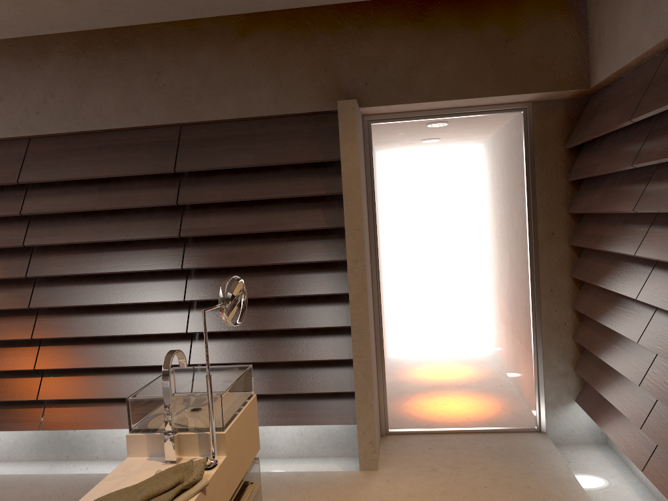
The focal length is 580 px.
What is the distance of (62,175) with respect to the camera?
3445 mm

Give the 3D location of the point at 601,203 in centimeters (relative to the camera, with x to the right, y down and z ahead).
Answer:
(134, -24, 289)

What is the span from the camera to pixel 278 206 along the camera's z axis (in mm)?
3375

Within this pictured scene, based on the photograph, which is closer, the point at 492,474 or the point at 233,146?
the point at 492,474

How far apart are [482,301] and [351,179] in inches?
46.1

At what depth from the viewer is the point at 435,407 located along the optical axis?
3.62 m

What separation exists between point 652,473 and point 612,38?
1.99 m

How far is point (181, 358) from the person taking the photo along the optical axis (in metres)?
2.04

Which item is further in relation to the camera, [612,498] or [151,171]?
[151,171]

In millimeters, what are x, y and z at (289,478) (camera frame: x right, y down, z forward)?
(-241, 1229, 3119)

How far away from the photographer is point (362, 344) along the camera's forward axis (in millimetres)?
3115

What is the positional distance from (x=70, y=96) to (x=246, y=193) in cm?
124

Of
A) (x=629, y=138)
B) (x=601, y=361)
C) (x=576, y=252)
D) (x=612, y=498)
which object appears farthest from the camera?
(x=576, y=252)

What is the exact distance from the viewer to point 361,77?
3.28 metres

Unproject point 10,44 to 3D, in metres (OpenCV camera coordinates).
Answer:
(-1.96, -1.25, 3.50)

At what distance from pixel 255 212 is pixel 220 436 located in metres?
1.67

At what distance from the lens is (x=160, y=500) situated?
62.1 inches

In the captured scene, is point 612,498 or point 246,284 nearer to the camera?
point 612,498

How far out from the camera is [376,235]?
359 cm

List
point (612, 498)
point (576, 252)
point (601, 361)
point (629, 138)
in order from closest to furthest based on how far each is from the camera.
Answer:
1. point (629, 138)
2. point (612, 498)
3. point (601, 361)
4. point (576, 252)

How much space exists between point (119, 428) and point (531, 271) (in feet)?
8.75

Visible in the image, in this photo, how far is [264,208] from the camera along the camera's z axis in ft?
11.1

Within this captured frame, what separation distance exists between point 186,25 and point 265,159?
0.92 metres
